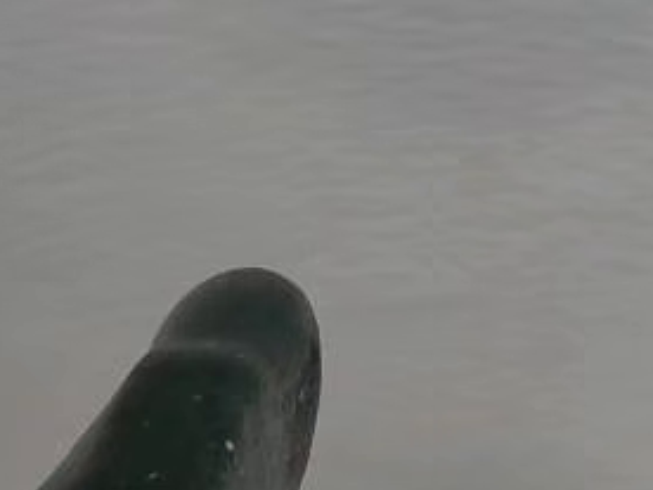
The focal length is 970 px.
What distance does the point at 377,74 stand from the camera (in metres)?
0.196

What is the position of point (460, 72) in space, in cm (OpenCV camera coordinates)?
(2.7, -3.5, 19.2)

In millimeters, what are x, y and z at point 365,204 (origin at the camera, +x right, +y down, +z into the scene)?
(9, -9, 217)

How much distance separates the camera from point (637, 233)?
210 millimetres

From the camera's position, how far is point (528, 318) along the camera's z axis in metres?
0.231

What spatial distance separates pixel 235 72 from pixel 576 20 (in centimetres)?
7.0

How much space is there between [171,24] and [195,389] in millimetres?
135

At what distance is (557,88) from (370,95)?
0.126 feet

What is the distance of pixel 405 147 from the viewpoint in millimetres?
206

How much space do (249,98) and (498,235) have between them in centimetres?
6.3

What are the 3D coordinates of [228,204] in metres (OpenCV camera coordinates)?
(-0.022, -0.009, 0.224)

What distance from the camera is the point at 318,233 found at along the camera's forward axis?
0.225 meters

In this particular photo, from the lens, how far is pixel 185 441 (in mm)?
69

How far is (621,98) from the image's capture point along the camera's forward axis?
19.0 centimetres

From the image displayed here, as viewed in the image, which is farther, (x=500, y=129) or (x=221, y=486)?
(x=500, y=129)

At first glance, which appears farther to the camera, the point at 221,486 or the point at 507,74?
the point at 507,74

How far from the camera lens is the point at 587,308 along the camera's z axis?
226 millimetres

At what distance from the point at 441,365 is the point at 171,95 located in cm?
9.6

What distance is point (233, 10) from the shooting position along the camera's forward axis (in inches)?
7.58

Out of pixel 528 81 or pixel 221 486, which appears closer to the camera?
pixel 221 486
